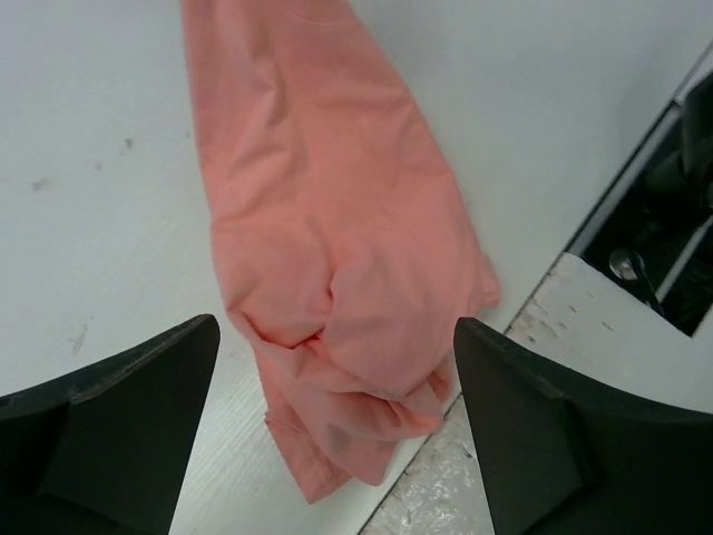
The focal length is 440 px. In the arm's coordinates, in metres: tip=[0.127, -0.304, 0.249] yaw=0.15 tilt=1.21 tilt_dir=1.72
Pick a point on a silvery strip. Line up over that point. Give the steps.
Silvery strip: pixel (557, 312)
Spot straight below the gripper: (343, 373)
Error right in the picture ≈ 0.186 m
Error up in the picture ≈ 0.060 m
Picture right, in the arm's axes = (cos(yaw), sin(yaw)) = (cos(0.15), sin(0.15)) = (0.989, 0.149)
Picture up, in the arm's axes = (-sin(yaw), cos(yaw)) = (-0.149, 0.989)
Move = error right * picture right + error up * picture up = 0.186 * (0.989, 0.149) + 0.060 * (-0.149, 0.989) = (0.175, 0.087) m
Goal = tip + move = (0.127, -0.304) + (0.175, 0.087) = (0.302, -0.217) m
Distance to move = sqrt(0.175^2 + 0.087^2) = 0.195 m
Lined up to begin with (within 0.02 m)? 0.195 >= 0.02, so no
